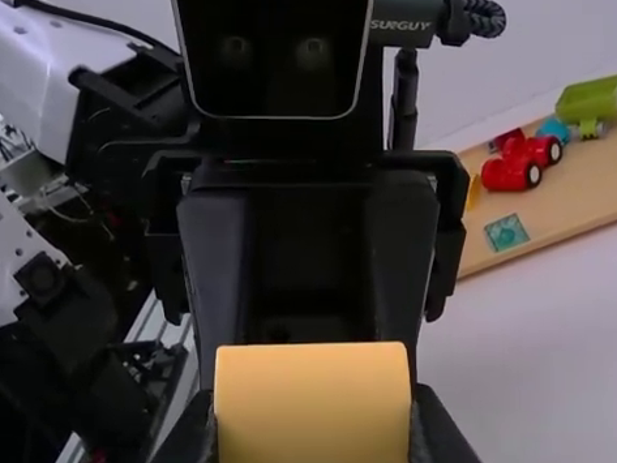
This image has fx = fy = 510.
the block at <313, 412> observed depth:
0.081 meters
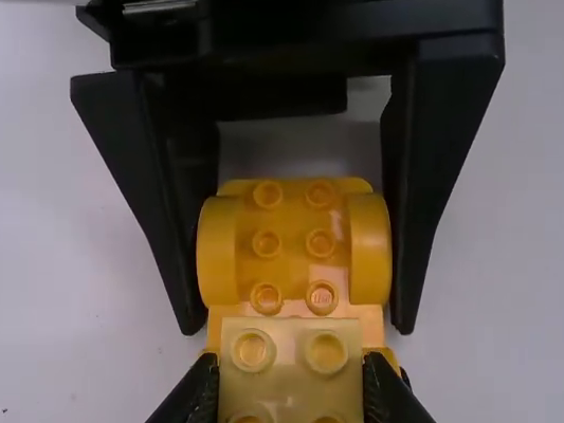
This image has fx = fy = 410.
the spot at pixel <74, 209> observed depth:
0.160 meters
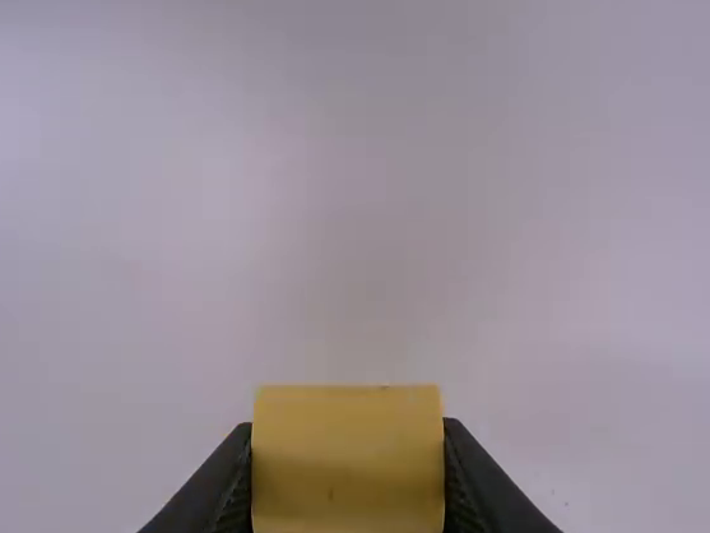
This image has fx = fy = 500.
the yellow block at <348, 466> observed depth:
0.082 meters
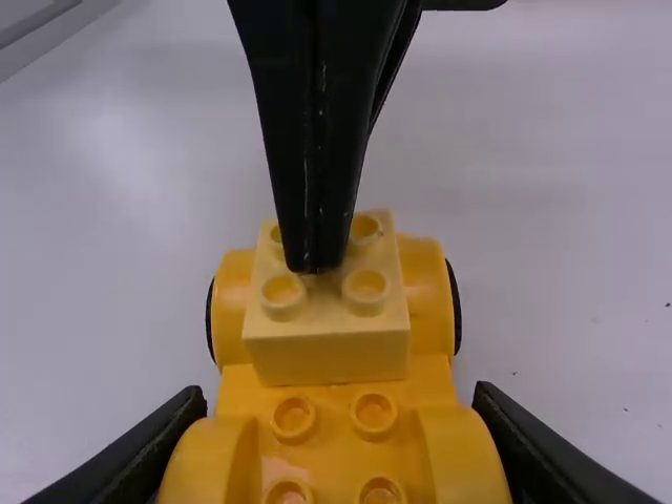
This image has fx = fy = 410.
the pale-yellow studded block at <331, 352> observed depth:
0.085 meters
